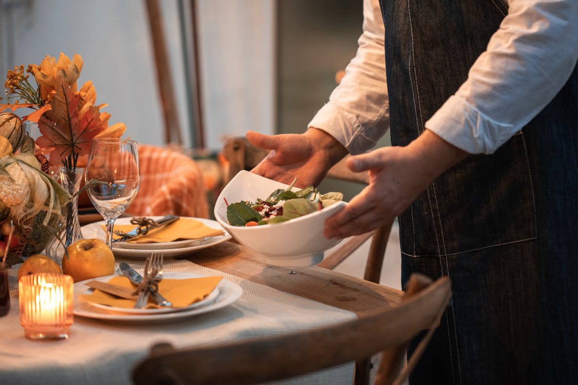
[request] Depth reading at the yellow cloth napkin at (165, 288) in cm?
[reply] It's roughly 143 centimeters from the lens.
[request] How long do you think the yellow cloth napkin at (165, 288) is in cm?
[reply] Roughly 21 centimeters.
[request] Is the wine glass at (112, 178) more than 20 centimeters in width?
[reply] No
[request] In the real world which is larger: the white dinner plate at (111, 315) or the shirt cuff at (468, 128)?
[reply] Looks like the white dinner plate.
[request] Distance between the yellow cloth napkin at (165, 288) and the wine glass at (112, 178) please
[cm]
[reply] Approximately 25 centimeters.
